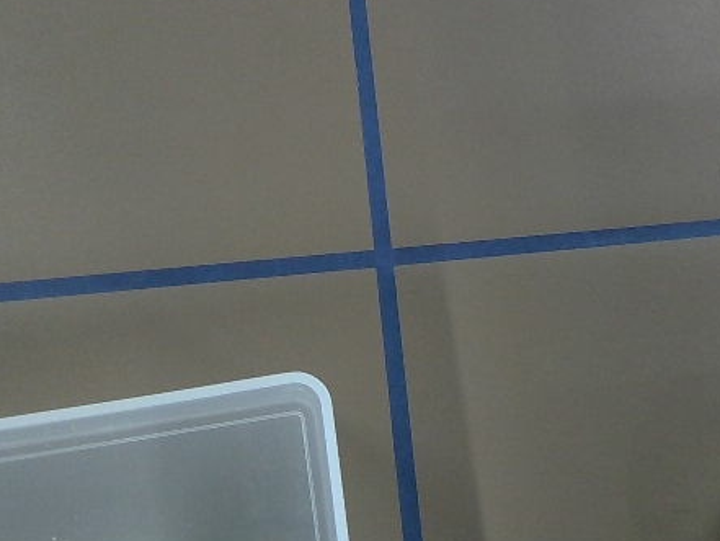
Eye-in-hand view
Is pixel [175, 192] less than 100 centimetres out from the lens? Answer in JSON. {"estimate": true}
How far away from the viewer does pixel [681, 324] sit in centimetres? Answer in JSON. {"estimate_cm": 41.9}
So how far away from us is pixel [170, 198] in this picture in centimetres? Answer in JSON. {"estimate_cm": 42.3}
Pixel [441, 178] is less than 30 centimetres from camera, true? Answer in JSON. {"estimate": false}
